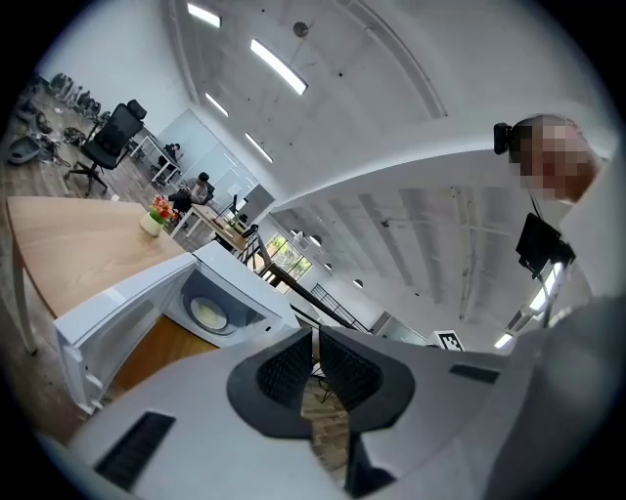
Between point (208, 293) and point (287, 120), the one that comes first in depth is point (208, 293).
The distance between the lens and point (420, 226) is 2.77 meters.
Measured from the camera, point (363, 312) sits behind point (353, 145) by 3.73 meters.
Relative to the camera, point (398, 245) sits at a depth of 3.71 meters.
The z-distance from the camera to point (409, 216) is 2.82 meters.
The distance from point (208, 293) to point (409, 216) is 3.49 meters.
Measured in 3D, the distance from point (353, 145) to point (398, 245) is 2.73 meters.
